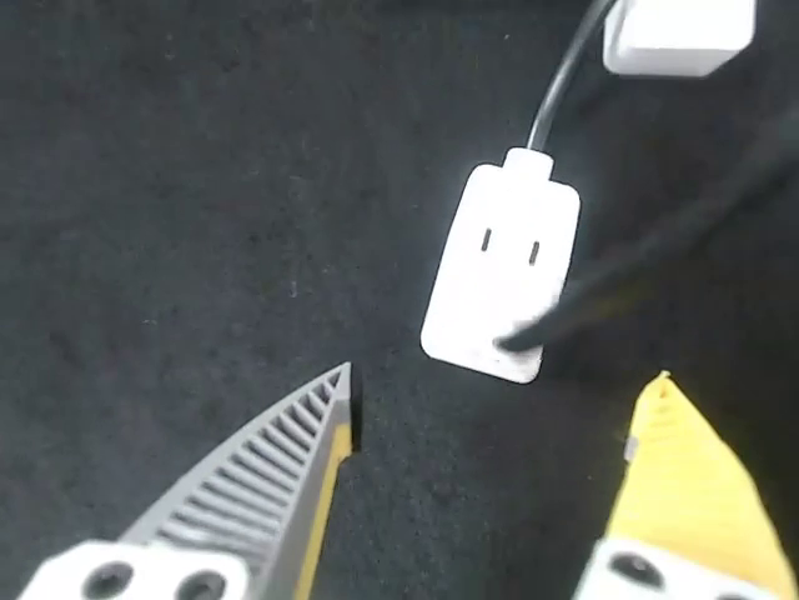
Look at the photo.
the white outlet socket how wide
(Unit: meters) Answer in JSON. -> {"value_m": 0.030}
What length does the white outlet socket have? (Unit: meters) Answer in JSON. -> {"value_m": 0.055}
